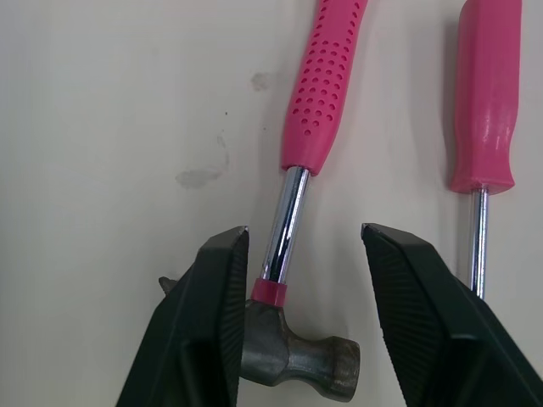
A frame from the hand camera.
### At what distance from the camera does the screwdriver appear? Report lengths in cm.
From the lens, the screwdriver is about 11.9 cm away.

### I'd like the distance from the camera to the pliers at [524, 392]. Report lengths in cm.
No pliers in view, so I can't say.

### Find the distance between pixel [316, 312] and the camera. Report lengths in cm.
The range from the camera to pixel [316, 312] is 11.3 cm.

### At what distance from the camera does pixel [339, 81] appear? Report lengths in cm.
Judging by eye, pixel [339, 81] is 13.1 cm from the camera.

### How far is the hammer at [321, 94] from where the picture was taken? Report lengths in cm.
The hammer at [321, 94] has a depth from the camera of 12.8 cm.

